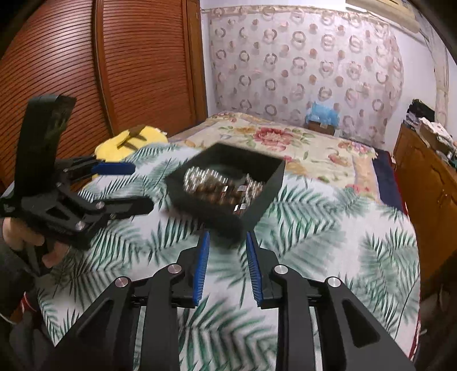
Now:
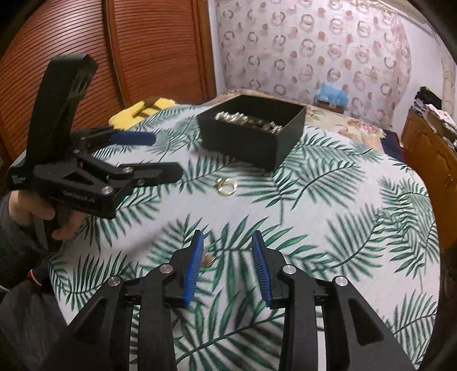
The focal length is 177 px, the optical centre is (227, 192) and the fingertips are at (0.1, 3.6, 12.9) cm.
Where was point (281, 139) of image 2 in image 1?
[247, 218]
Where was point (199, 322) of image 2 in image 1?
out of view
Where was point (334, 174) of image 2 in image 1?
[308, 242]
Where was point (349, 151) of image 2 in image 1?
[331, 207]
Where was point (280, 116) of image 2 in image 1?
[258, 167]
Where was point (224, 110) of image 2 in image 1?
[195, 165]
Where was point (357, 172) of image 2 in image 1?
[336, 235]
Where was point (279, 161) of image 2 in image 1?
[248, 232]
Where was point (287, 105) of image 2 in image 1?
[265, 157]
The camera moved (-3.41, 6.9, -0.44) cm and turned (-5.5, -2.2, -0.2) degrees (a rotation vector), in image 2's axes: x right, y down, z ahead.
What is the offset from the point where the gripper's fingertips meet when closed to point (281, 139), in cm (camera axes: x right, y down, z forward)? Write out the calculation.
Same point in image 1: (247, 218)
Lens distortion: small
Without the rotation = (247, 218) rotated by (5.5, 2.2, 0.2) degrees = (254, 201)
Disparity in y = 201 - 139 = 62 px
Pixels from centre = 201 - 192 = 9 px
Depth = (focal length * move down - pixels from centre * move ahead) / disparity = (177 * 6.9 - 9 * (-0.44)) / 62 = (1221.3 - (-3.96)) / 62 = 1225.26 / 62 = 19.8 cm
Right of the camera ≈ 6.4 cm
Down from the camera ≈ -6.3 cm
From the fingertips = (right, down, depth) - fingertips = (6.4, -6.3, 19.8) - (0.1, 3.6, 12.9) = (6.3, -9.9, 6.9) cm
Would closing now pinch that exact spot? no
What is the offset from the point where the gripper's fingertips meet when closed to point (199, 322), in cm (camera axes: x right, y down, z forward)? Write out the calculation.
Same point in image 1: out of view, so can't triangulate
Depth ≈ 11.0 cm
Right of the camera ≈ -2.2 cm
Down from the camera ≈ 10.2 cm
From the fingertips = (right, down, depth) - fingertips = (-2.2, 10.2, 11.0) - (0.1, 3.6, 12.9) = (-2.3, 6.6, -1.9) cm
Would closing now pinch that exact spot? no
